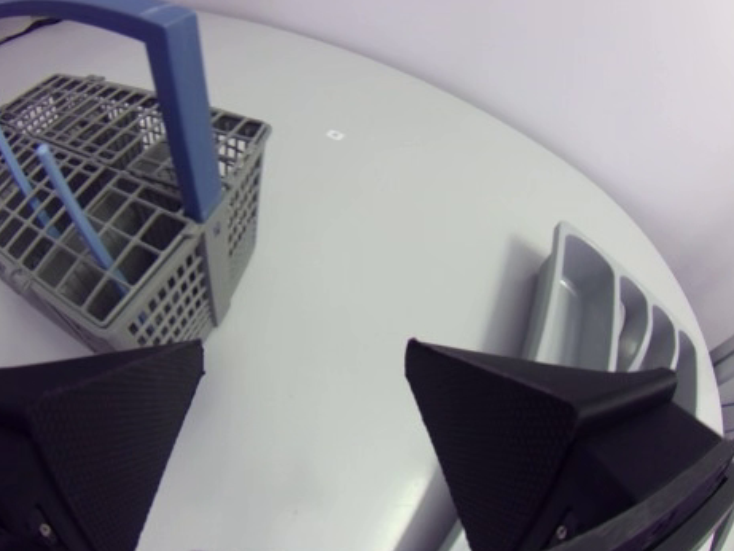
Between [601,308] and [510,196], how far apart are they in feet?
0.597

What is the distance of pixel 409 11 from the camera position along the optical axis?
0.475 metres

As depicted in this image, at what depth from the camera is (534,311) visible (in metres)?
0.314

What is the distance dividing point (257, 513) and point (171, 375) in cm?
16.2

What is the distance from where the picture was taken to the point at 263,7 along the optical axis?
539mm

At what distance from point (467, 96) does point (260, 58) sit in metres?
0.349

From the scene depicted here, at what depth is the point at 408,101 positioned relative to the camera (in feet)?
1.598

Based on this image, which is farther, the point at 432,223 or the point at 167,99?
the point at 432,223

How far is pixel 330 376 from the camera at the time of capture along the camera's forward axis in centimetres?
24.6

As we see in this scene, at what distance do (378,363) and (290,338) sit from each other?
0.218 feet

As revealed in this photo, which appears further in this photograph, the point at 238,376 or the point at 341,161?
the point at 341,161

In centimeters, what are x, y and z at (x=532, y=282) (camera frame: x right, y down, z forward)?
(17.5, 0.9, 35.3)

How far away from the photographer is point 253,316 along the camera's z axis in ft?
0.833

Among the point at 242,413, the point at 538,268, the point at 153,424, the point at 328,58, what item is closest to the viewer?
the point at 153,424

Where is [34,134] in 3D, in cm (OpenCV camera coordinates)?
(-20.8, -8.9, 14.4)

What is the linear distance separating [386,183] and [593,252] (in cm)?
23.3

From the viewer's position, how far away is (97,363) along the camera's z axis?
0.056 metres

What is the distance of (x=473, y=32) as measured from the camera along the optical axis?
46.5cm

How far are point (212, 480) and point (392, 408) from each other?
5.16 inches

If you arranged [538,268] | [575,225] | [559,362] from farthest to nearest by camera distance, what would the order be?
1. [575,225]
2. [538,268]
3. [559,362]

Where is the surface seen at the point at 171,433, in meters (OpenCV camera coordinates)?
(-0.048, 0.042, 0.077)

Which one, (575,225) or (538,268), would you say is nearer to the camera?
(538,268)

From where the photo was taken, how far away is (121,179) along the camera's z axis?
0.146 meters
